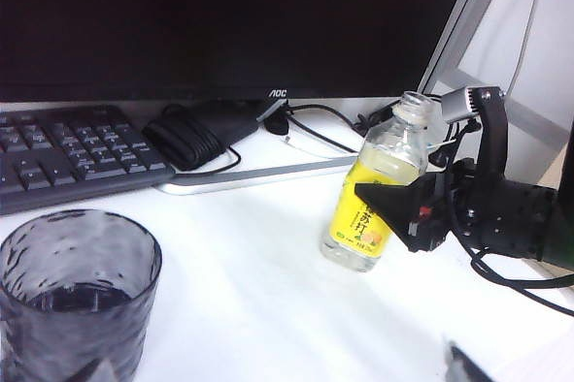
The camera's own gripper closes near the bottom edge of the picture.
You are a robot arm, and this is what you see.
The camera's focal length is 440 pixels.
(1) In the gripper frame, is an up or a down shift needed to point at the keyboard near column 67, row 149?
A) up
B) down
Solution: B
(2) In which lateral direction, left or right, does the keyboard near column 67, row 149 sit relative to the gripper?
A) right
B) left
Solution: B
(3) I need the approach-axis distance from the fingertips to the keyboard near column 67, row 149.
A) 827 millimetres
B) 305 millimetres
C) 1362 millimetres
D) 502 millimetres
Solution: B
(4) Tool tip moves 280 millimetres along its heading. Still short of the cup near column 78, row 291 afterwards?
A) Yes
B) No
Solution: B
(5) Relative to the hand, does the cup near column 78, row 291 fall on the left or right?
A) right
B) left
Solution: B
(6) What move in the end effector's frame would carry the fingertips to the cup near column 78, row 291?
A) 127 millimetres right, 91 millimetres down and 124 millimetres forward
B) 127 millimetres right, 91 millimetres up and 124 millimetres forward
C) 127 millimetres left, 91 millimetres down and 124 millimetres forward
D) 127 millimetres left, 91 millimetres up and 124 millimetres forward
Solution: C
